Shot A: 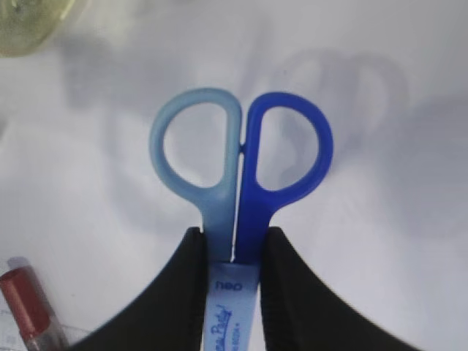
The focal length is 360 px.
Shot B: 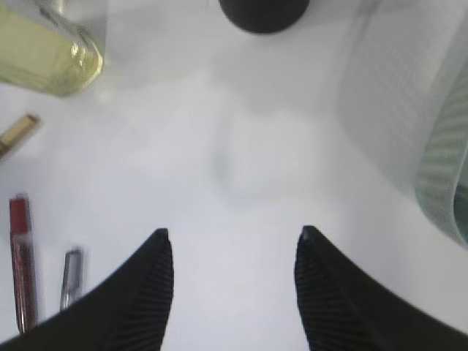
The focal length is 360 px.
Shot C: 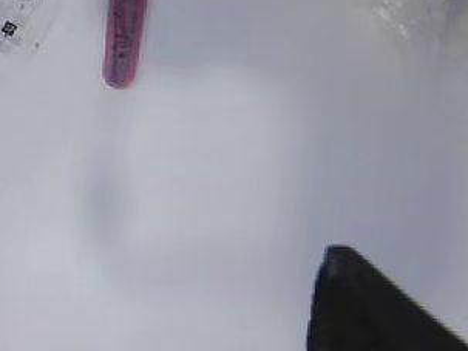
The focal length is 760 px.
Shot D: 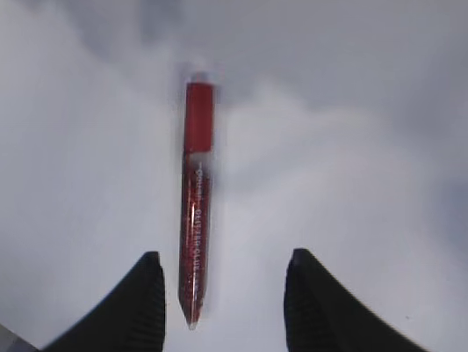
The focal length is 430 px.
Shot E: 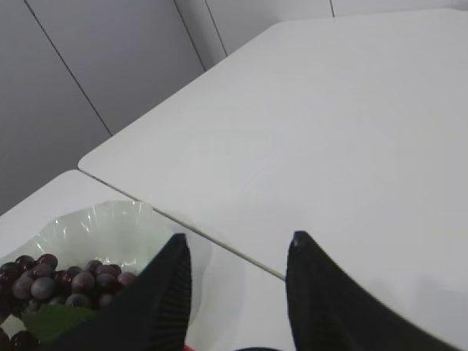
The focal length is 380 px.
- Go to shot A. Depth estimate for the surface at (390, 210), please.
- about 15.0 centimeters
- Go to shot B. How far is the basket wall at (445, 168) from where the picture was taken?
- about 22.2 centimeters
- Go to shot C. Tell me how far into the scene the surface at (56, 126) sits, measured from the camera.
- about 32.8 centimeters
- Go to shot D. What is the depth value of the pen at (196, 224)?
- about 21.8 centimeters
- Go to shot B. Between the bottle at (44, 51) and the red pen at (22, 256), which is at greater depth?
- the red pen
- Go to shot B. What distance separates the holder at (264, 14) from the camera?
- about 26.7 centimeters
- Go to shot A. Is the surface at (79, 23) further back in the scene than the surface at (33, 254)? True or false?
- false
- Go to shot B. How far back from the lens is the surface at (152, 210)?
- about 31.5 centimeters
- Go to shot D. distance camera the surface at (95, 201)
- about 23.8 centimeters
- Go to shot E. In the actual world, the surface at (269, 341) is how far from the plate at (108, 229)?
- about 22.1 centimeters
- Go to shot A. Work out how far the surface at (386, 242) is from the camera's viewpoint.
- about 15.5 centimeters
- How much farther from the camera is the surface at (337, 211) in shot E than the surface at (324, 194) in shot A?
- 22.6 centimeters
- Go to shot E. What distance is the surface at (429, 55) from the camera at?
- about 55.8 centimeters
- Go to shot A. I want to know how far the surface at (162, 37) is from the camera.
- about 13.6 centimeters
